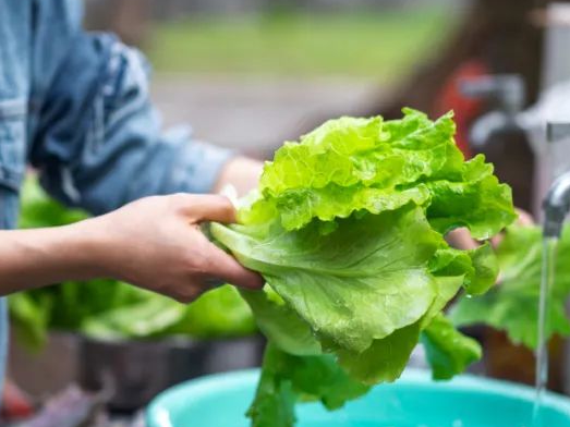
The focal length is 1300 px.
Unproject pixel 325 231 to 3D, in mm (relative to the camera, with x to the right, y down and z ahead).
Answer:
(56, 25, 1795)

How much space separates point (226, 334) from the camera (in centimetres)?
378

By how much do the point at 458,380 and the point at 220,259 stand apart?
918 mm

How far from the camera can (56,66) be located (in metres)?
2.75

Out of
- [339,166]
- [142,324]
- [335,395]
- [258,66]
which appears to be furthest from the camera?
[258,66]

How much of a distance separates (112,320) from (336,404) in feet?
5.88

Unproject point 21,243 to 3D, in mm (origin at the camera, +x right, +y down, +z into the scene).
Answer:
(-380, 43, 1859)

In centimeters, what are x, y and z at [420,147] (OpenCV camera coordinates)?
(20, -10, 189)

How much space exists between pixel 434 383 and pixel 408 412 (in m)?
0.08

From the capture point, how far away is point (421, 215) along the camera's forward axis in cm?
176

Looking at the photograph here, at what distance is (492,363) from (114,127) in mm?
1072

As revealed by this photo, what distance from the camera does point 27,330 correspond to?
388 cm

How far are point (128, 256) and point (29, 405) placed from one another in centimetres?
185

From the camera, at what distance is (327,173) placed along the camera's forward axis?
1.78m

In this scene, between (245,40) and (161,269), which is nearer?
(161,269)

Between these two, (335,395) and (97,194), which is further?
(97,194)

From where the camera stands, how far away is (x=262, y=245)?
6.03 ft

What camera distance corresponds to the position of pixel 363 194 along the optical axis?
5.78 feet

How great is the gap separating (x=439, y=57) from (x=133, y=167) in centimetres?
498

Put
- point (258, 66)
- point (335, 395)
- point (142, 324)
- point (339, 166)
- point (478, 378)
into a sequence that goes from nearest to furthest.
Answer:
point (339, 166) → point (335, 395) → point (478, 378) → point (142, 324) → point (258, 66)

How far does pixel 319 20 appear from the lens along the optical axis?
21.0 meters

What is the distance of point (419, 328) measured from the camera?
175 centimetres

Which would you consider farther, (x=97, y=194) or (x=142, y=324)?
(x=142, y=324)
